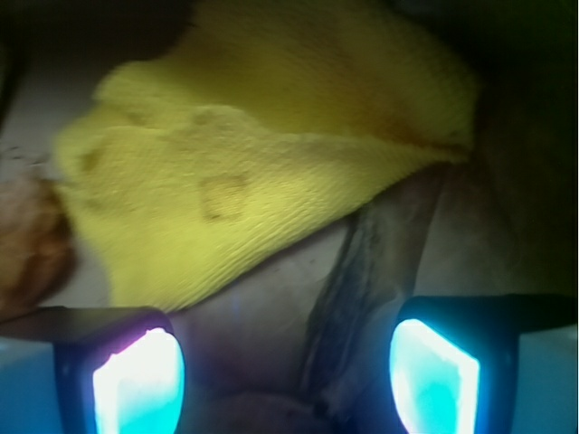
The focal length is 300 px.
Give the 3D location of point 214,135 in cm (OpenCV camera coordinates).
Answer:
(-2.0, -2.8, 9.7)

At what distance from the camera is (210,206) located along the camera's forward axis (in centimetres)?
10.4

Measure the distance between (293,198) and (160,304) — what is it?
65 mm

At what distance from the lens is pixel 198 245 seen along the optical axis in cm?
10.7

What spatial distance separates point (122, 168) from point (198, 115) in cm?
3.4

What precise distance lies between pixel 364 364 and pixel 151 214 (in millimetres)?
100

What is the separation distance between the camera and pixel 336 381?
117 millimetres

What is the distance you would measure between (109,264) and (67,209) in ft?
0.089

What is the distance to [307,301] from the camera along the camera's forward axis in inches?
4.85

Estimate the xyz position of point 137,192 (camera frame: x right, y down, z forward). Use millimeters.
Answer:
(-49, -10, 106)

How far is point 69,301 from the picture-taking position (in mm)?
122

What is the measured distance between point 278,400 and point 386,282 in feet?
0.216

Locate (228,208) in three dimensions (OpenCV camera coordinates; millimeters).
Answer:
(-16, -4, 103)

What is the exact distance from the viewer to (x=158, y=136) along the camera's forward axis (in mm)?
98

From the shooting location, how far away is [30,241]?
0.334 feet

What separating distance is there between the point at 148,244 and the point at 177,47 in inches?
2.78

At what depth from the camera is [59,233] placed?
0.371 ft

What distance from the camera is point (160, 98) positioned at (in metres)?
0.096
